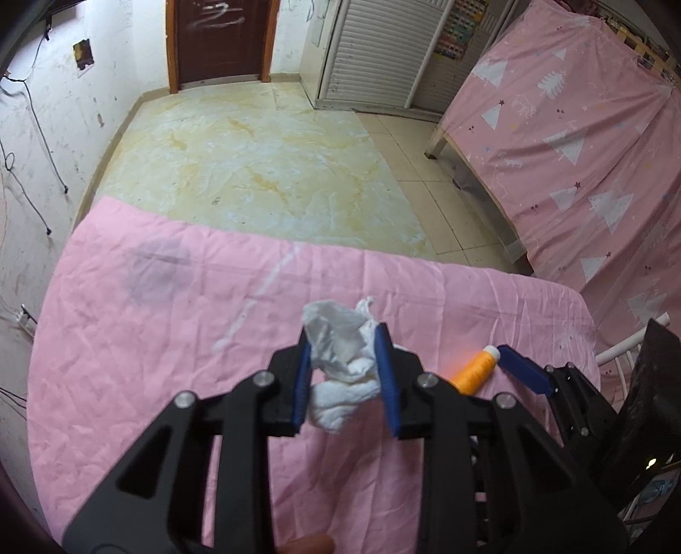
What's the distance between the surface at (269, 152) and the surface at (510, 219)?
Straight-line distance, the surface at (269, 152) to the surface at (510, 219): 53 inches.
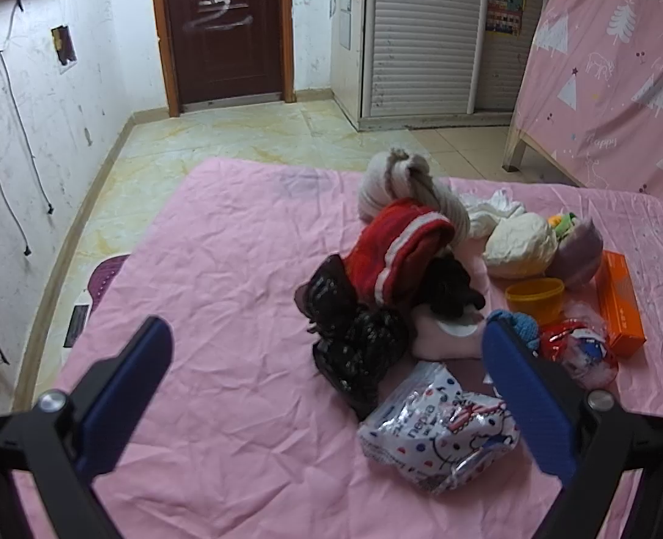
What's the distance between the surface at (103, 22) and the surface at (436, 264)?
Straight-line distance, the surface at (103, 22) to the surface at (436, 264): 94 inches.
